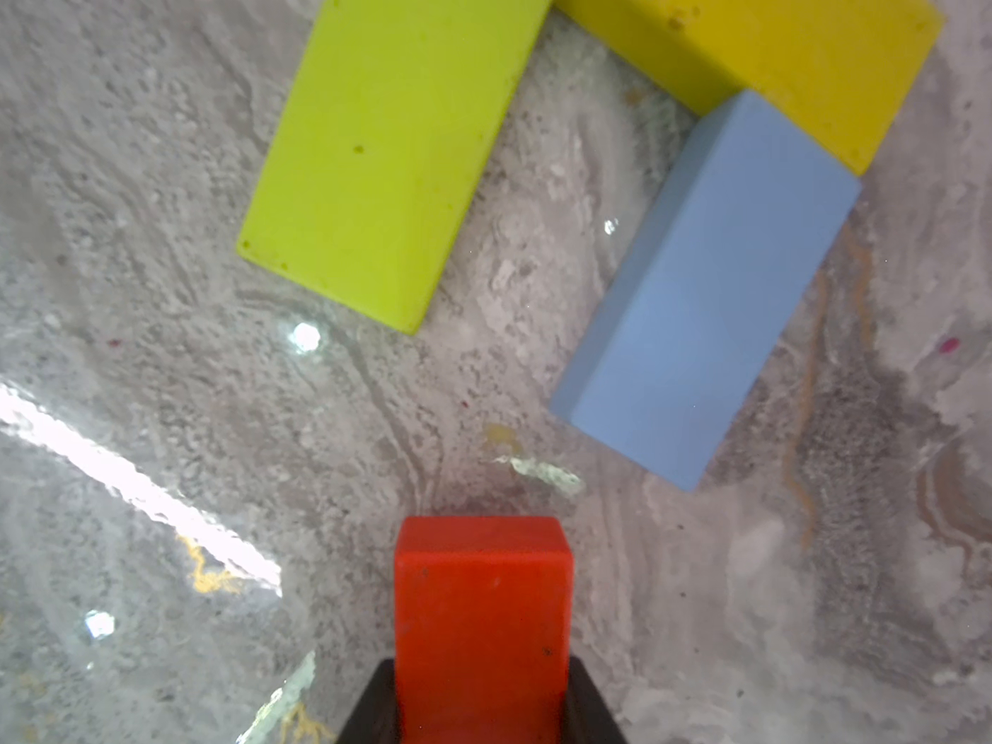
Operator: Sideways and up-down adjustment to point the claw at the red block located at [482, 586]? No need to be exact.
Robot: right 0 cm / up 3 cm
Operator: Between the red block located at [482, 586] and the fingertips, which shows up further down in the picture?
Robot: the fingertips
